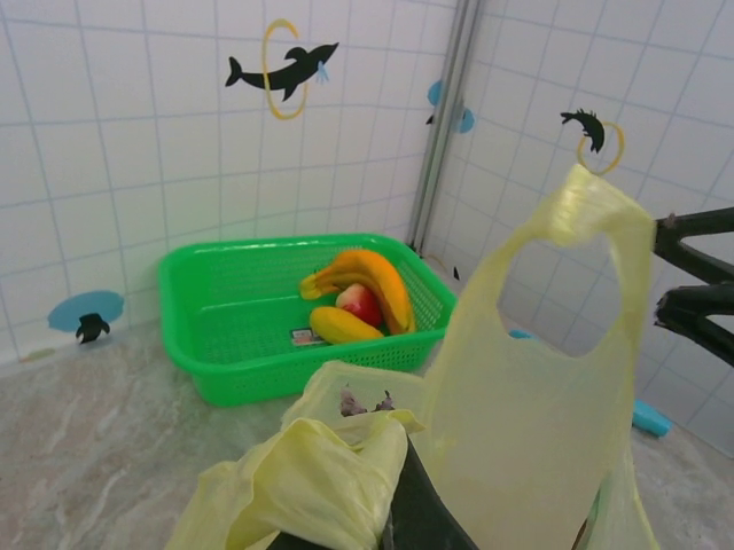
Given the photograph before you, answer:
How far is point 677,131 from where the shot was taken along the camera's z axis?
0.60m

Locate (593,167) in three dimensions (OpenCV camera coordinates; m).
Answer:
(0.354, -0.170, 0.693)

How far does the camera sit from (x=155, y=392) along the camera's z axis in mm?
533

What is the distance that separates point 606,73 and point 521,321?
0.44m

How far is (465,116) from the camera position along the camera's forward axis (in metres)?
0.84

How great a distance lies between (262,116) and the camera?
626mm

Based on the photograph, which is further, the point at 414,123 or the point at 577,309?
the point at 414,123

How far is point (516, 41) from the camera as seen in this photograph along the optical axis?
0.73 meters

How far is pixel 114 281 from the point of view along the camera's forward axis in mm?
600

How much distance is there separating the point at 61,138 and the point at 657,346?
84.6 cm

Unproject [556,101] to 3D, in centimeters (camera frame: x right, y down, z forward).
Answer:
(30.4, -28.0, 70.9)

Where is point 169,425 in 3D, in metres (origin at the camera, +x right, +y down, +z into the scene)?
(-0.219, 0.165, 0.498)

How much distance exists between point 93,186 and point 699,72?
766 mm

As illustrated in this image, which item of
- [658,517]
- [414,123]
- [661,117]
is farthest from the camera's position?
[414,123]

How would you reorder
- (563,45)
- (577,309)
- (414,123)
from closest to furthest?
(563,45)
(577,309)
(414,123)

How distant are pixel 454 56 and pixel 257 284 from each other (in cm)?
52.4

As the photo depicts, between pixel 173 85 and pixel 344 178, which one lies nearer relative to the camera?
pixel 173 85

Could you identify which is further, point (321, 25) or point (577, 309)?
point (577, 309)

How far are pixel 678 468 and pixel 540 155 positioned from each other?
49.3 cm

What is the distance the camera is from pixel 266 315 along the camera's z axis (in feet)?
2.23

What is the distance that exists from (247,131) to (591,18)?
521 mm

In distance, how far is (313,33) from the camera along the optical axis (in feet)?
2.03

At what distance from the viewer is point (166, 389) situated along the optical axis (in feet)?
1.77
